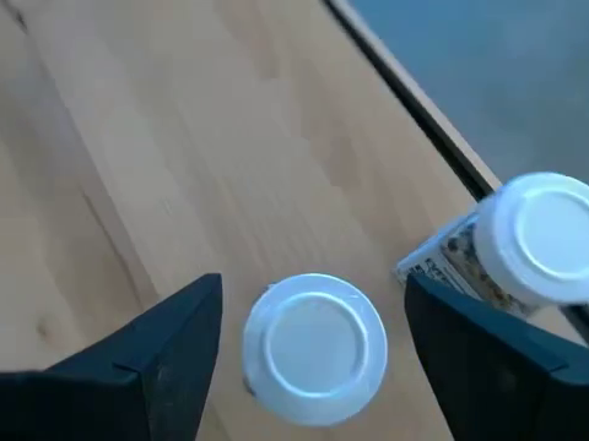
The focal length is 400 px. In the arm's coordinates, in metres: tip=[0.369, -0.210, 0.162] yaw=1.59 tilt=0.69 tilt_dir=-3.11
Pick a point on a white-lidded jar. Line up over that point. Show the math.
White-lidded jar: at (317, 341)
Where the gripper would land: (311, 299)
Gap right in the image ~ 0.001 m
Gap up in the image ~ -0.012 m
Image right, in the arm's axes = (cos(yaw), sin(yaw)) = (cos(1.59), sin(1.59)) = (-0.019, 1.000)
Image up, in the arm's axes = (-sin(yaw), cos(yaw)) = (-1.000, -0.019)
Move = gap right * image right + gap up * image up = 0.001 * (-0.019, 1.000) + (-0.012) * (-1.000, -0.019) = (0.012, 0.001) m
Target = tip + move = (0.369, -0.210) + (0.012, 0.001) = (0.381, -0.209) m
Distance to move = sqrt(0.012**2 + 0.001**2) = 0.012 m
Lined up already (within 0.02 m)? 0.012 < 0.02, so yes
